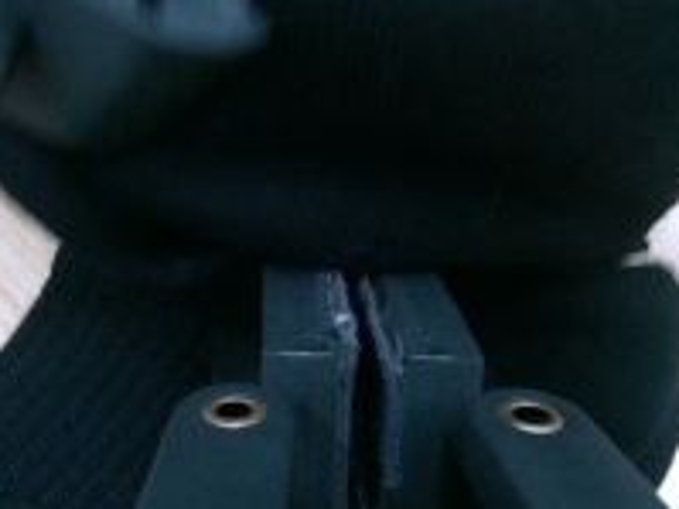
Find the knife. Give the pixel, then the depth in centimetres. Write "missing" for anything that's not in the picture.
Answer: missing
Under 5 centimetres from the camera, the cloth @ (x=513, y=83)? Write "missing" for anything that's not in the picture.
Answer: No
